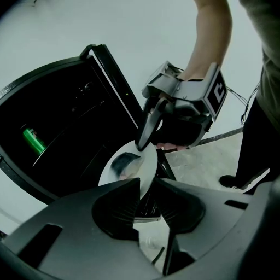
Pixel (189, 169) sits 737mm from the camera.
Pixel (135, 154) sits 165mm from the camera.
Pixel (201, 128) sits 104mm from the camera.
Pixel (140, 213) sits 426mm from the camera.
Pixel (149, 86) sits 128mm from the camera.
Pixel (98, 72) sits 210mm from the camera.
